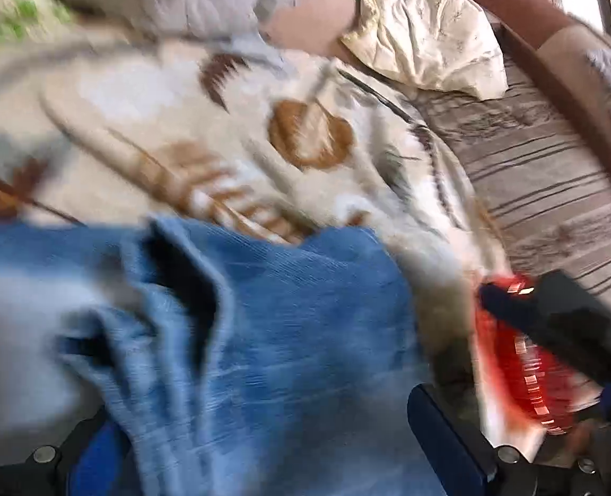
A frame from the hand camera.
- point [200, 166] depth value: 21.9cm
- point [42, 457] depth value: 4.8cm
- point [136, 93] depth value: 22.5cm
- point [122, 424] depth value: 7.4cm
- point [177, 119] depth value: 23.2cm
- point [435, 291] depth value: 20.0cm
